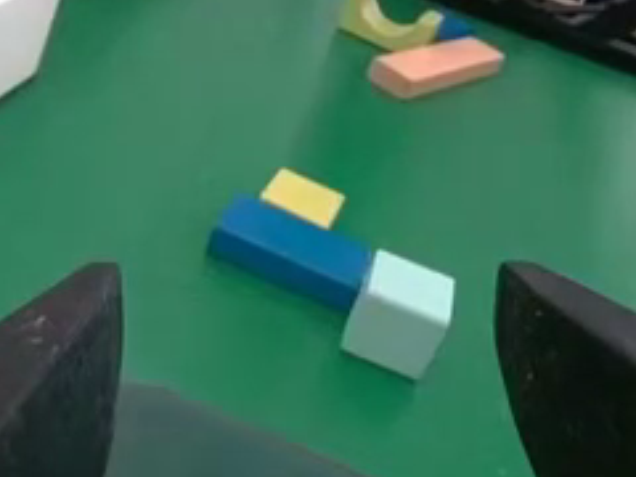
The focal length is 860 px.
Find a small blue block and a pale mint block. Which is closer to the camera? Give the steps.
Small blue block: pixel (266, 239), depth ≈ 33.1 cm
Pale mint block: pixel (401, 311), depth ≈ 29.7 cm
Compare the depths: 29.7 < 33.1
Closer: pale mint block
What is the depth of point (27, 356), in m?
0.078
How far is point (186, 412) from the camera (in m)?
0.265
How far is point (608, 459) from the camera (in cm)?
8.0
